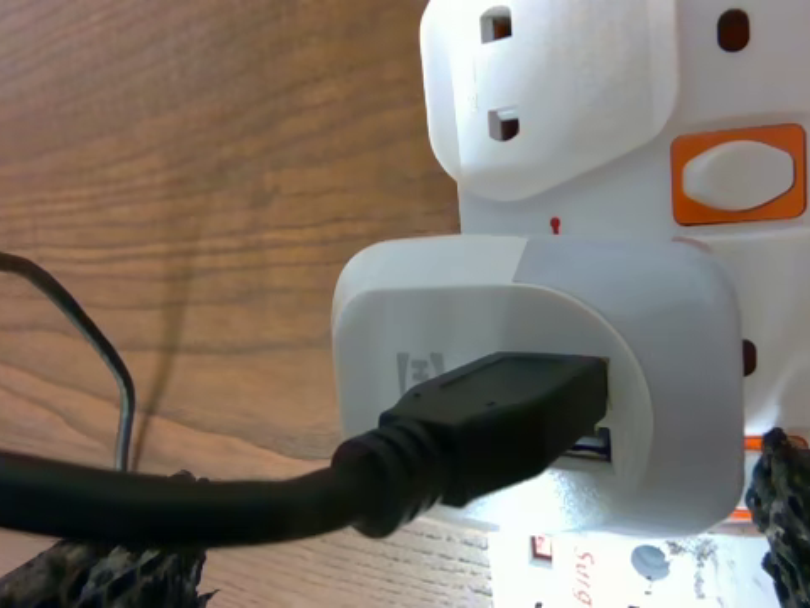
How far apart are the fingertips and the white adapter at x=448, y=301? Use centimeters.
3.8 cm
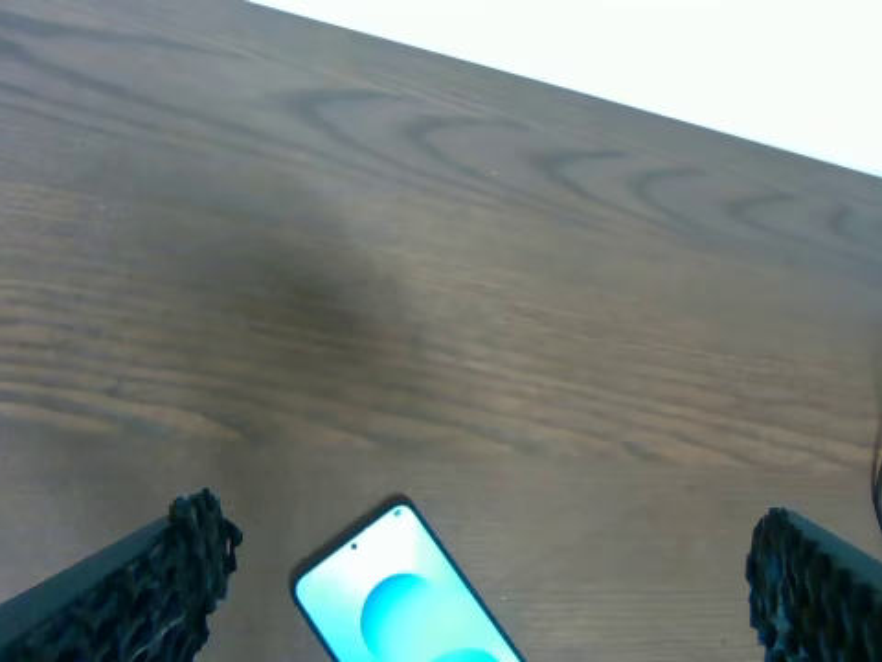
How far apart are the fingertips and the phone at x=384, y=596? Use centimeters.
23.9 cm
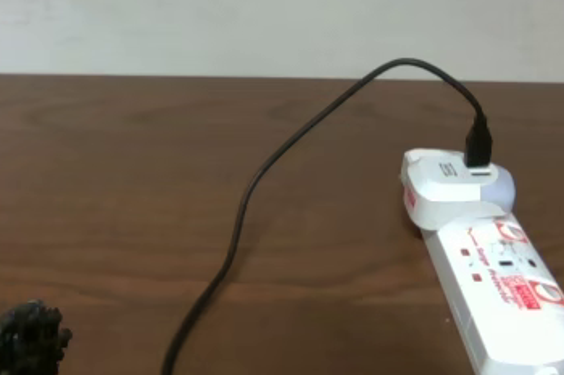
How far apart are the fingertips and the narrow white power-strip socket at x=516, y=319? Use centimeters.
22.2 cm
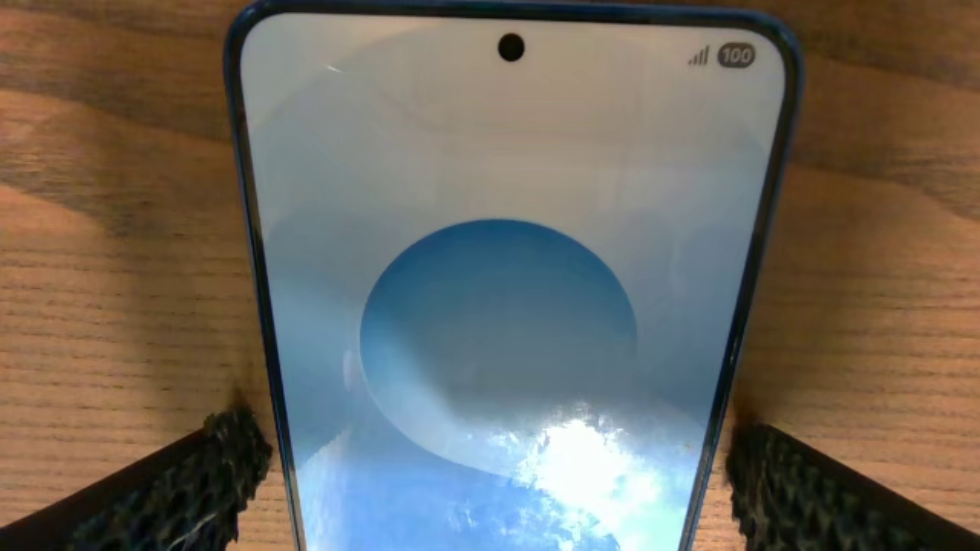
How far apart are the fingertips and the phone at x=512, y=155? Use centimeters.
5.7 cm
